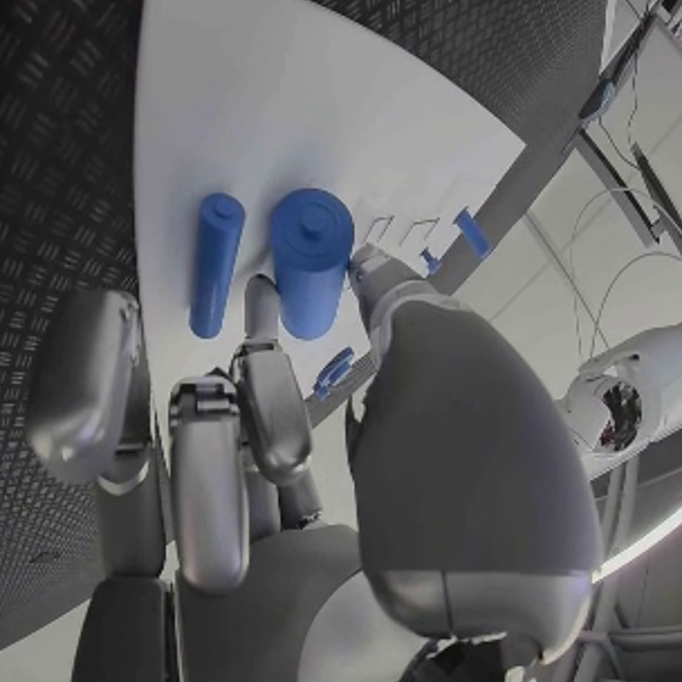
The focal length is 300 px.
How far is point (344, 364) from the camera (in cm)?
41.1
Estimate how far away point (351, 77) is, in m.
0.089
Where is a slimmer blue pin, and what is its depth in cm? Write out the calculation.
Location: (216, 261)
Edges: (207, 338), (223, 193)
Span in the image = √((223 - 207)² + (338 - 193)²) = 146 px
Real span ≈ 4.7 cm
Depth = focal length × real span / span in the image = 300 × 4.7 / 146 = 9.7 cm
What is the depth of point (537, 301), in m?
1.482
